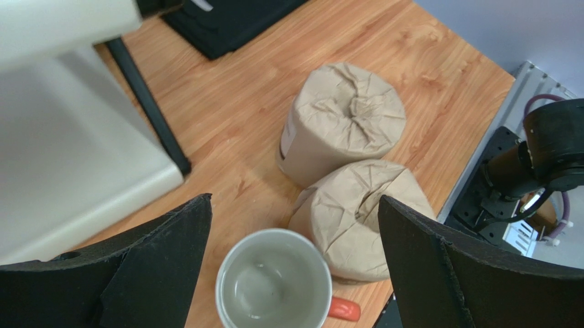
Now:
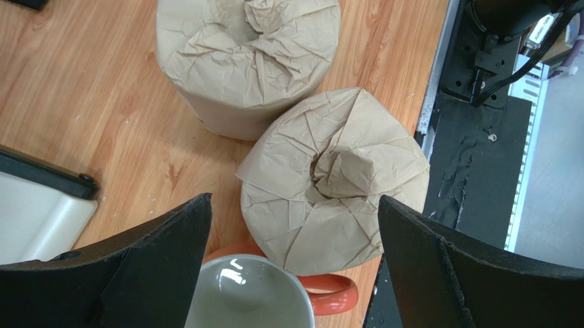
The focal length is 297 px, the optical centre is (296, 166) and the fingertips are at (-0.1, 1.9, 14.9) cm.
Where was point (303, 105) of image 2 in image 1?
[369, 161]
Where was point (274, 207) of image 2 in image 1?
[333, 211]
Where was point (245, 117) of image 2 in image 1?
[326, 157]
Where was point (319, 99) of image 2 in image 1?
[380, 162]
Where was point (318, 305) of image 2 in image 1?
[331, 302]
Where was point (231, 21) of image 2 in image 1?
[340, 103]
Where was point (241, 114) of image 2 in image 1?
[327, 153]
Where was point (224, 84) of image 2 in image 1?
[328, 131]
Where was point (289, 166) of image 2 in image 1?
[351, 190]
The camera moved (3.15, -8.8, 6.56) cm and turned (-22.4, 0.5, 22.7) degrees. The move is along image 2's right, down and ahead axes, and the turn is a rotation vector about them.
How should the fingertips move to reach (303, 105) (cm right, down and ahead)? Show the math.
In image 1: (369, 161)
Lens distortion: small
With the camera's turn undone = (369, 161) rotated by (22.4, -0.5, -22.7) degrees = (341, 9)
Shift in y = 9 - 105 = -96 px
Pixels from centre = 9 - 166 = -157 px
Depth = (focal length · move down - pixels from centre · move ahead) / shift = (297 · (-8.8) - (-157) · 6.56) / (-96) = (-2613.6 - (-1029.92)) / (-96) = -1583.68 / (-96) = 16.5 cm
Right of the camera = (x - centre x) · depth / focal length = (303 - 296) · 16.5 / 297 = 0.4 cm
Down from the camera = (y - centre y) · depth / focal length = (105 - 166) · 16.5 / 297 = -3.4 cm
From the fingertips = (right, down, depth) - fingertips = (0.4, -3.4, 16.5) - (-0.1, 1.9, 14.9) = (0.5, -5.3, 1.6) cm
If I closed now, would that point be between the fingertips? no
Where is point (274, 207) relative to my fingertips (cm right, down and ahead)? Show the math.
In image 1: (333, 211)
Lens distortion: small
With the camera's turn undone = (333, 211) rotated by (22.4, -0.5, -22.7) degrees = (323, 78)
Shift in y = 78 - 207 = -129 px
Pixels from centre = 78 - 166 = -88 px
Depth = (focal length · move down - pixels from centre · move ahead) / shift = (297 · (-8.8) - (-88) · 6.56) / (-129) = (-2613.6 - (-577.28)) / (-129) = -2036.32 / (-129) = 15.8 cm
Right of the camera = (x - centre x) · depth / focal length = (274 - 296) · 15.8 / 297 = -1.2 cm
Down from the camera = (y - centre y) · depth / focal length = (207 - 166) · 15.8 / 297 = 2.2 cm
From the fingertips = (right, down, depth) - fingertips = (-1.2, 2.2, 15.8) - (-0.1, 1.9, 14.9) = (-1.1, 0.3, 0.9) cm
If I closed now, would that point be between the fingertips? yes
